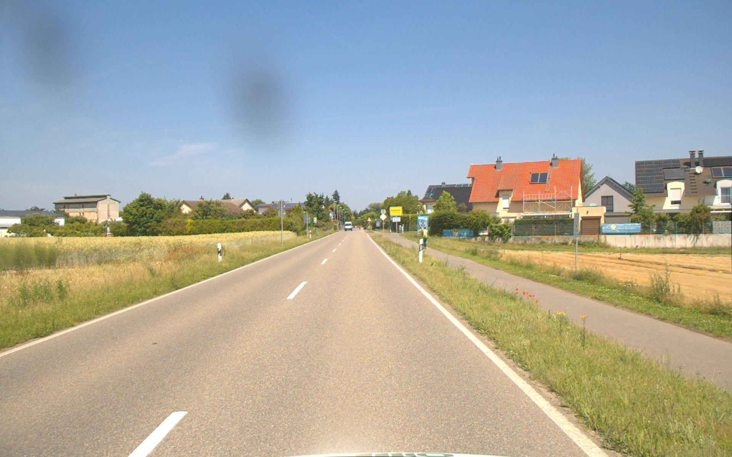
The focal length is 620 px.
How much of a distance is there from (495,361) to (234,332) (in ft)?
13.0

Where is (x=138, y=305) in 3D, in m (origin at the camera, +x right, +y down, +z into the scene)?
(-4.76, 1.58, 12.52)

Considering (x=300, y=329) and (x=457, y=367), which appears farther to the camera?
(x=300, y=329)

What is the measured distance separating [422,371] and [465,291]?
6932 mm

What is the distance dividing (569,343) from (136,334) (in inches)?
240

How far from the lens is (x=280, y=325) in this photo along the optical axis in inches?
369

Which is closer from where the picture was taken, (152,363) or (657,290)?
(152,363)

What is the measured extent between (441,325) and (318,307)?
2921 mm

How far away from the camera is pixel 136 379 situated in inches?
246

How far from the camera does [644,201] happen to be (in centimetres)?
7807

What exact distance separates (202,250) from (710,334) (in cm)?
2330

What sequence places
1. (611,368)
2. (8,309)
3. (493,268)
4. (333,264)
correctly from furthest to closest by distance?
(493,268), (333,264), (8,309), (611,368)

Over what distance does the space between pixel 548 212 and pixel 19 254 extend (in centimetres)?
6254

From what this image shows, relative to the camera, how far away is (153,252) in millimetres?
27554

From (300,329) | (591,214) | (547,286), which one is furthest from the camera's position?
(591,214)

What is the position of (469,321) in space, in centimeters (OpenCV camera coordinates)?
(155, 146, 980)

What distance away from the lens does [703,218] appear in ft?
215

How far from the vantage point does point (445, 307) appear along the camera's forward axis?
11.5m

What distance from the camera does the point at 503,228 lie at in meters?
73.2

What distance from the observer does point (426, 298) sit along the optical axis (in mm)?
12977

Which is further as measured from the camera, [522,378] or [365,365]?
[365,365]

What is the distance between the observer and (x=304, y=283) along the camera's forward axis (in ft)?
53.0

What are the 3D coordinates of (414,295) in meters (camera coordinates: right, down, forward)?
(0.94, 1.49, 13.57)
